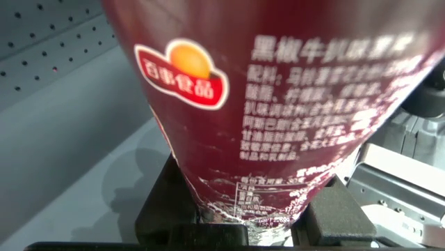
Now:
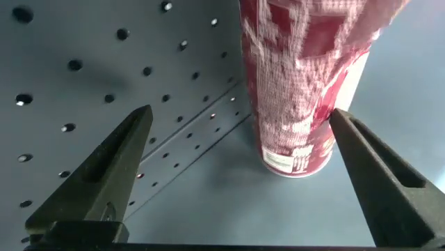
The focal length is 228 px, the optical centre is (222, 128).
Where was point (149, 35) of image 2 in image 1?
out of view
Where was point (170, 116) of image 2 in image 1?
[64, 13]
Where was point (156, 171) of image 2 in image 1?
[55, 55]
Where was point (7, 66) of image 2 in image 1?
out of view
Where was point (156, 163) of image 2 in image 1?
[55, 47]
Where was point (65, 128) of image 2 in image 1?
out of view
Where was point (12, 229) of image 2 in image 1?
out of view
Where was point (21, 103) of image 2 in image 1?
out of view
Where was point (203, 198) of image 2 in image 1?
[89, 76]
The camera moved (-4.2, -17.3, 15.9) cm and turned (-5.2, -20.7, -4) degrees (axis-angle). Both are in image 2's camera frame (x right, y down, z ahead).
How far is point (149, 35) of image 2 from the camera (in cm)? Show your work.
Same point in image 1: out of view, so can't triangulate
Depth ≈ 11.6 cm
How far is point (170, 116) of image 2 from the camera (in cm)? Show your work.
Same point in image 1: (64, 13)
Lens distortion: small
Without the rotation = (64, 13) rotated by (5.2, 20.7, 4) degrees = (168, -1)
Shift in y = -1 − 116 = -117 px
Pixels from centre = -1 − 128 = -129 px
Depth = (focal length × move down − pixels from centre × move ahead) ÷ shift = (228 × (-17.3) − (-129) × 15.9) ÷ (-117) = (-3944.4 − (-2051.1)) ÷ (-117) = -1893.3 ÷ (-117) = 16.2 cm
